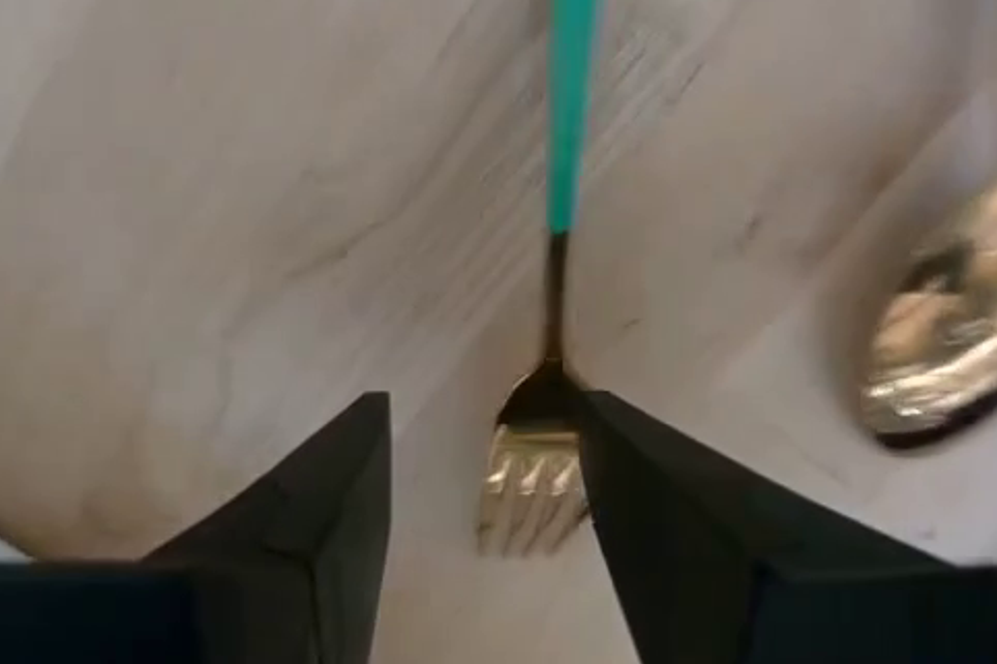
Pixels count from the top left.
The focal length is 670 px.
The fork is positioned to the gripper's right.
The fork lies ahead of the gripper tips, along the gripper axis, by 3 cm.
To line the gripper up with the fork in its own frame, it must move 4 cm down.
